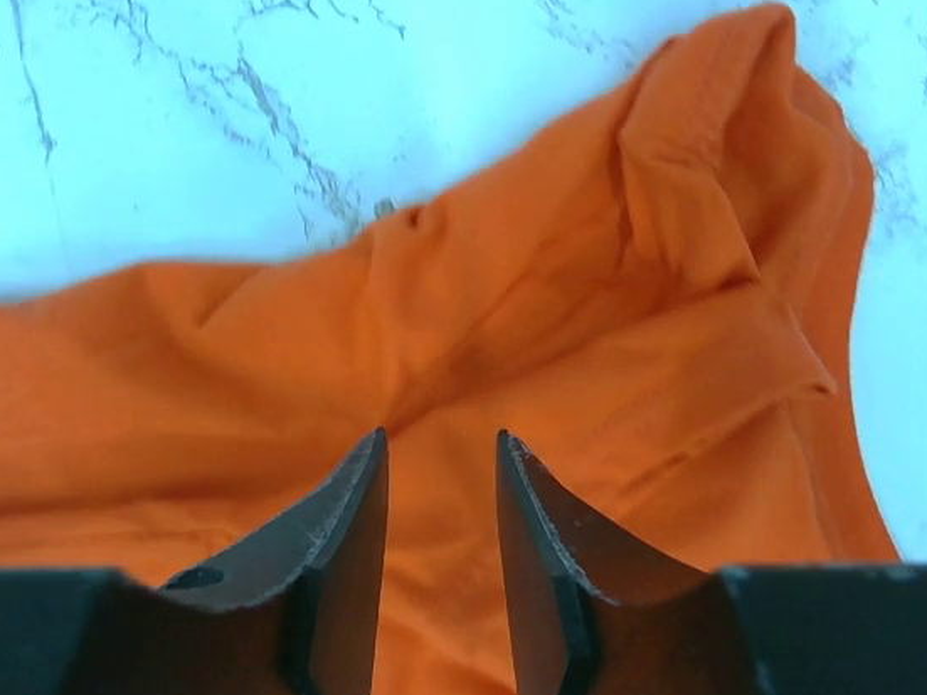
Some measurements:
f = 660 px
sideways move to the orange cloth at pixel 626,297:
right 59mm
